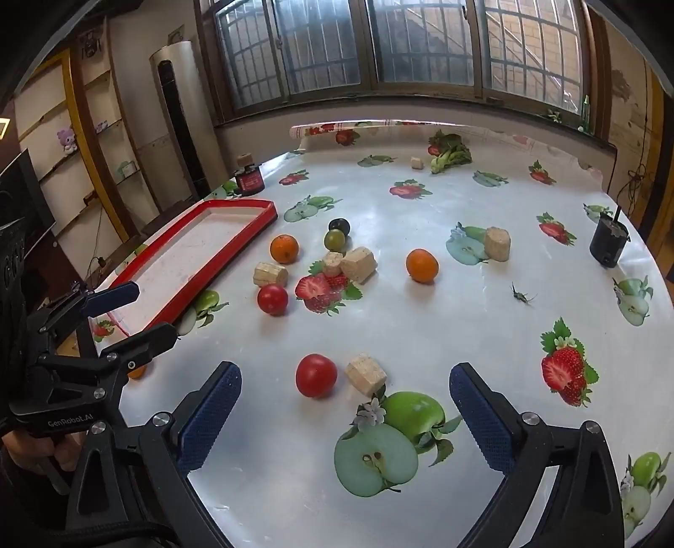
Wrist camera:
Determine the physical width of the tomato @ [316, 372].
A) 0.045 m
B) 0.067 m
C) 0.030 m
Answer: C) 0.030 m
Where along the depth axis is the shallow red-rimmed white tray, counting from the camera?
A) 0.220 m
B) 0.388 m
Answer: B) 0.388 m
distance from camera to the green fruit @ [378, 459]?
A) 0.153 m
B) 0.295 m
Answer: A) 0.153 m
